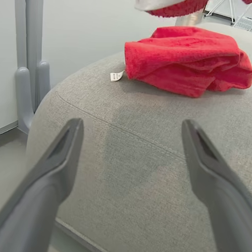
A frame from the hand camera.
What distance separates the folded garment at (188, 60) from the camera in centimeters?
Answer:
About 34.3 centimetres.
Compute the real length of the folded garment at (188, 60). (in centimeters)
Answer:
About 19.6 centimetres.
